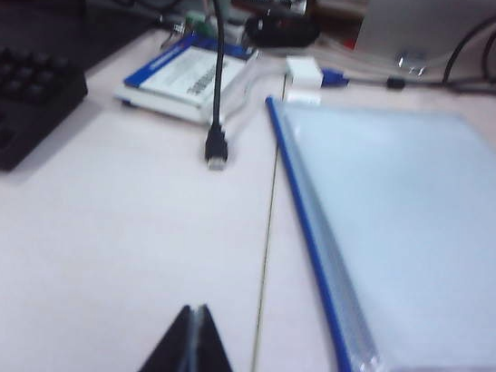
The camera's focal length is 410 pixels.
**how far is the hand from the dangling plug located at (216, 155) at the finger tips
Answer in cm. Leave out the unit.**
26.5

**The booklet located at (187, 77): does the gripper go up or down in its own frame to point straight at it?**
down

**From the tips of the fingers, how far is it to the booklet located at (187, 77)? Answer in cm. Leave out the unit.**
37.2

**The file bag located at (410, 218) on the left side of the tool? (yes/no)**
no

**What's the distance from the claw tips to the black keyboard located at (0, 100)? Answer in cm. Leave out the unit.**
32.5

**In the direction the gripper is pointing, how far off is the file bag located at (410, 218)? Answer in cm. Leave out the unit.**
20.8

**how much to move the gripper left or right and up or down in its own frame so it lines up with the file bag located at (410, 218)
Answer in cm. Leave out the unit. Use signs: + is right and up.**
15.1, -13.0

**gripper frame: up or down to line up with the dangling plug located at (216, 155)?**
down

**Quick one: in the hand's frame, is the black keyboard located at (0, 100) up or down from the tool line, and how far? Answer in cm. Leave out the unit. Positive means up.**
-4.8

